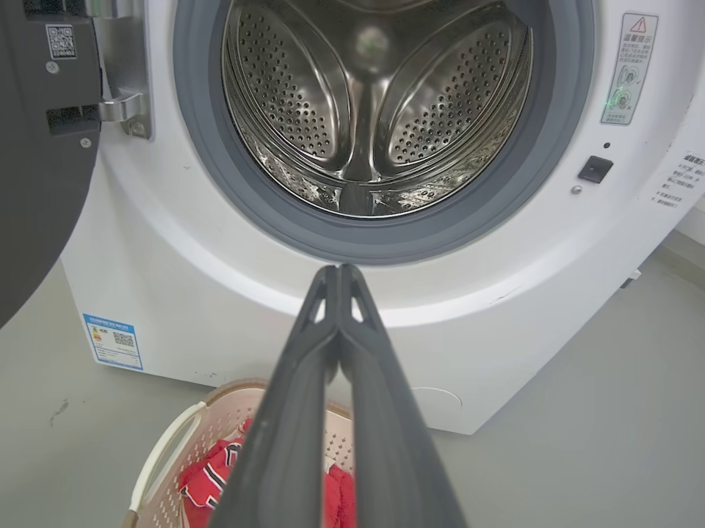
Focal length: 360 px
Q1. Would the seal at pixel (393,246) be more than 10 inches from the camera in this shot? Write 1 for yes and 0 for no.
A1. 1

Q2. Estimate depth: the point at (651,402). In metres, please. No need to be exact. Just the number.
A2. 0.79

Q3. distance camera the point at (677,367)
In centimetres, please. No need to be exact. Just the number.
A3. 90

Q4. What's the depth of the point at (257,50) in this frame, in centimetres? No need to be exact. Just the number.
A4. 63

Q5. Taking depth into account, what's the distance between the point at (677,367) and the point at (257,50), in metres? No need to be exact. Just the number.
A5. 1.21

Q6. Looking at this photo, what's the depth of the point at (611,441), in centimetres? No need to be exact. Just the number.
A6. 68

